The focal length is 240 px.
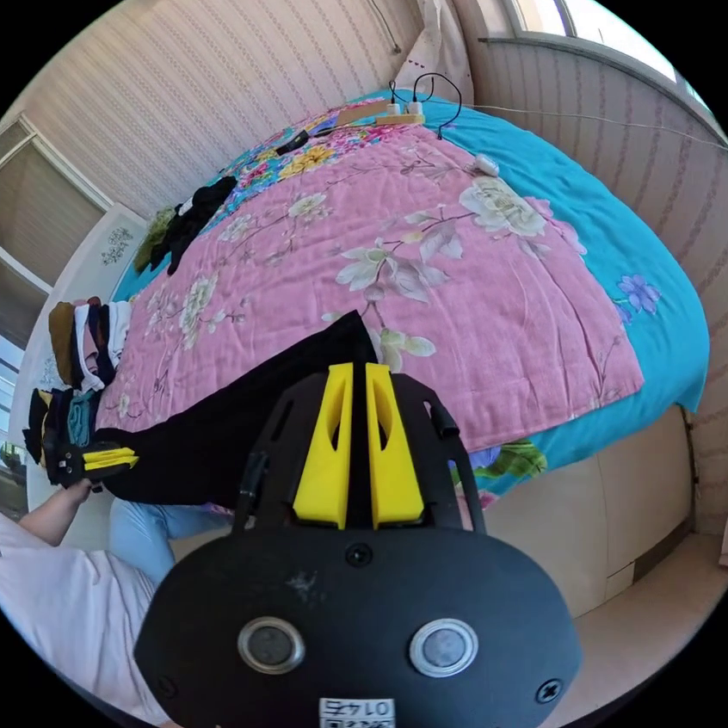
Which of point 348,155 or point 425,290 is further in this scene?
point 348,155

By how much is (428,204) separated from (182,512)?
0.98m

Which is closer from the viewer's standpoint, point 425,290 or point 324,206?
point 425,290

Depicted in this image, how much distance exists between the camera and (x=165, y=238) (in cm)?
84.3

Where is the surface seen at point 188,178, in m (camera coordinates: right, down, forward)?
(-1.287, -1.365, 1.164)

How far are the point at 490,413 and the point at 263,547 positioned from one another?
8.64 inches

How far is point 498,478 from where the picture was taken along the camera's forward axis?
0.21m

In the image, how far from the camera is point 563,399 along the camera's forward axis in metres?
0.18

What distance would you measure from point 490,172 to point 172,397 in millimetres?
770

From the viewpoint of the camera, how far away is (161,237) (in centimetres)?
95.0

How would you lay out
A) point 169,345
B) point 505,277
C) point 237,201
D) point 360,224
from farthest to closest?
point 237,201
point 169,345
point 360,224
point 505,277

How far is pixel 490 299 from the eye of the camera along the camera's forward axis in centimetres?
25.4

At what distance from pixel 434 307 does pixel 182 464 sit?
1.559ft

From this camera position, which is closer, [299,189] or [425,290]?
[425,290]

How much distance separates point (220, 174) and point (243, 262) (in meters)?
1.37

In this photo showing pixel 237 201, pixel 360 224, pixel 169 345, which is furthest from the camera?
pixel 237 201

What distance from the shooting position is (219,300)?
458 mm

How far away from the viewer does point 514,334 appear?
0.746 feet

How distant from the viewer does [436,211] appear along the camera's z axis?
33.6 centimetres

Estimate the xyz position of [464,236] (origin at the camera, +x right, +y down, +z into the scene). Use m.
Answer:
(0.143, -0.182, 0.300)

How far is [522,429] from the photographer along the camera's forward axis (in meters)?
0.20

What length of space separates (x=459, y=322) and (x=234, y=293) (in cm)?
42.8

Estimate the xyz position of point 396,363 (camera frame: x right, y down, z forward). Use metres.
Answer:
(0.035, -0.001, 0.259)
